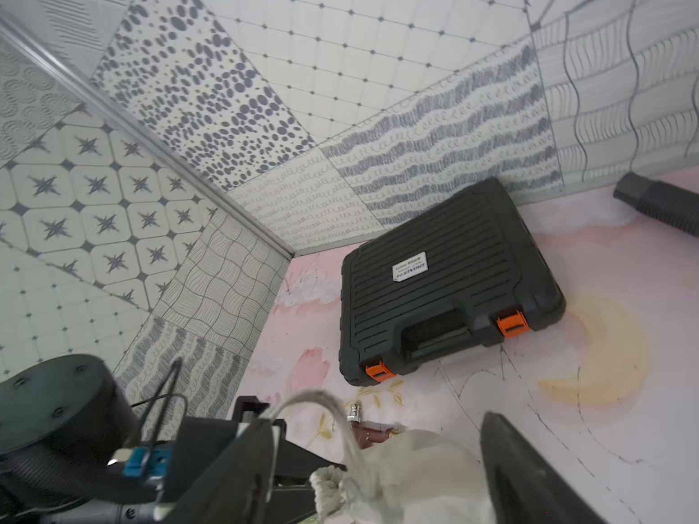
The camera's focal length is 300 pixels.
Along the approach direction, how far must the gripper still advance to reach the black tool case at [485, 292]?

32.1 centimeters

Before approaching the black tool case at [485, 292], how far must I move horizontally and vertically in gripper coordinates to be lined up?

Right: 16.1 centimeters, down: 15.2 centimeters

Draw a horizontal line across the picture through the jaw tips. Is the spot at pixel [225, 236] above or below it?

Above

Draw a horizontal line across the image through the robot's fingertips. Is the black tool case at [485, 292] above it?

Yes

